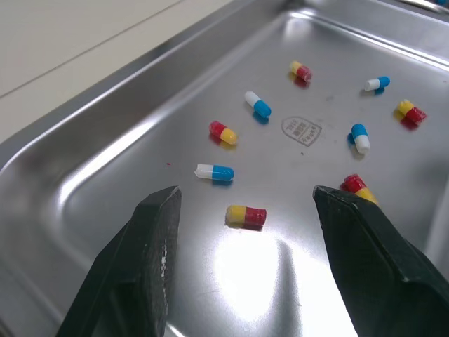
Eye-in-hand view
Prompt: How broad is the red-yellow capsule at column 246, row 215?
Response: 11 mm

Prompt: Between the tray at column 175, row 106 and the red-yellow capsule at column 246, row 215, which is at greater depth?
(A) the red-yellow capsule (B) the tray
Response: (B)

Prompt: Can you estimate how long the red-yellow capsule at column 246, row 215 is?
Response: 19 mm

